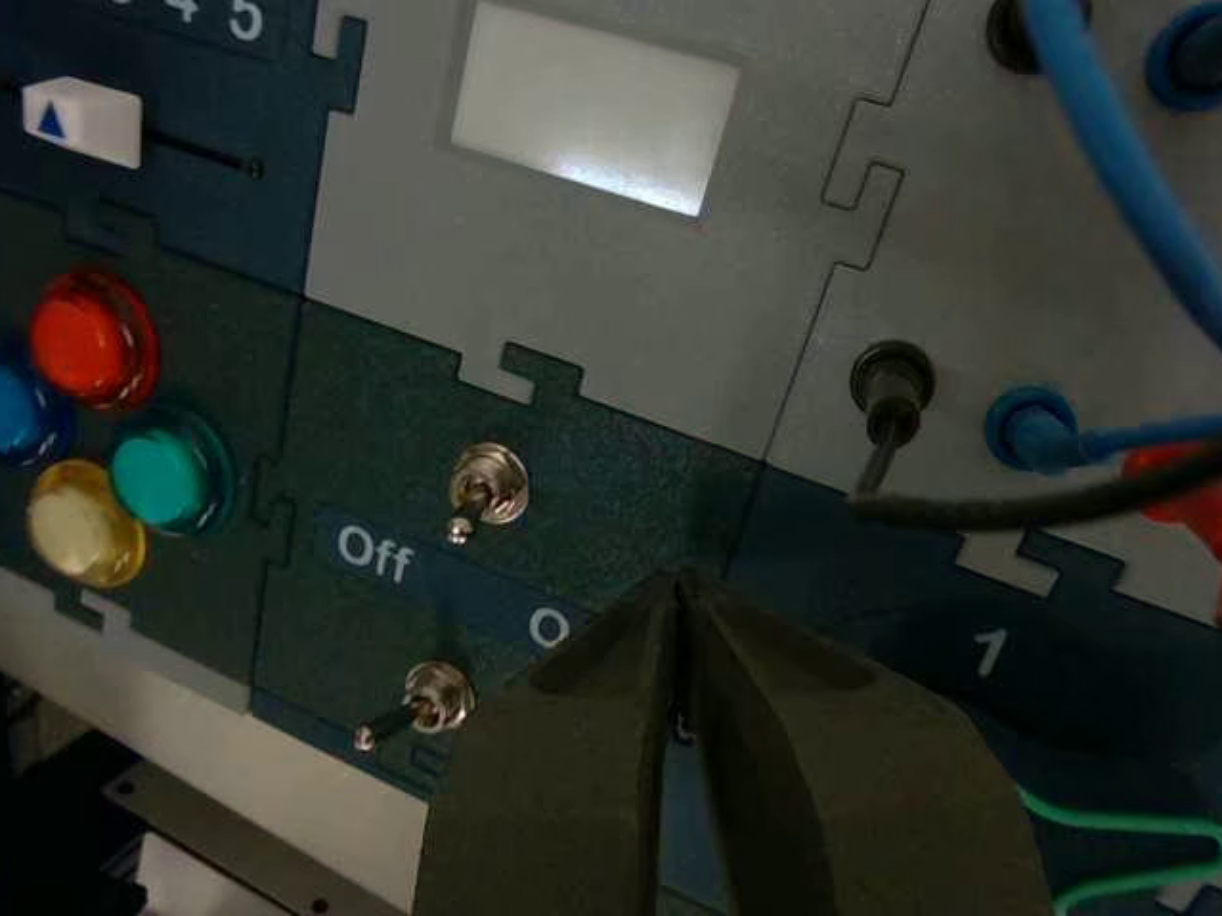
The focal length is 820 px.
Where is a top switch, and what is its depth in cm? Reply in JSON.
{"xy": [85, 117], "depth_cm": 15.3}
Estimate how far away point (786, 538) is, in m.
0.150
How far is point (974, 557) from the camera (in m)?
0.141
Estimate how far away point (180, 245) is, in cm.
17.1
